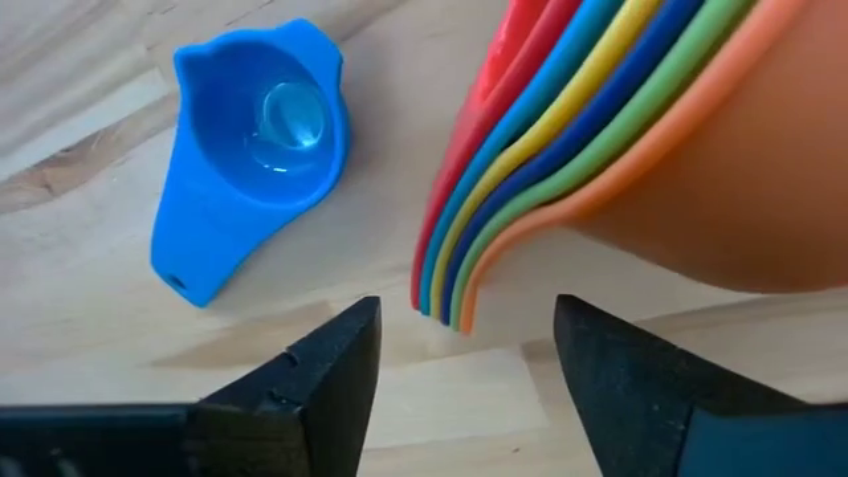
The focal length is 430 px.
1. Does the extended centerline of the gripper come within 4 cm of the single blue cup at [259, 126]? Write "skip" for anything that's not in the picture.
no
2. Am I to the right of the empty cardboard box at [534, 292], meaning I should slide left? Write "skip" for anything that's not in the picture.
skip
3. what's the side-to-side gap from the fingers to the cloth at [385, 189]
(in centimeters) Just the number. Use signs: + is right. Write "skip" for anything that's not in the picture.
skip
